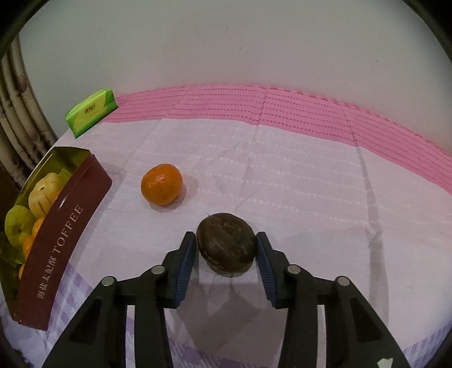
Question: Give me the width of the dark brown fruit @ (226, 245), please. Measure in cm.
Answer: 3.5 cm

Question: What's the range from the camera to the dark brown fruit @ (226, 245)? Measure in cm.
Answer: 9.5 cm

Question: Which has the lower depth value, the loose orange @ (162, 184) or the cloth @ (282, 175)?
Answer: the loose orange

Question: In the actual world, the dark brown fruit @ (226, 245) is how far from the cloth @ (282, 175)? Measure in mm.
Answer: 96 mm

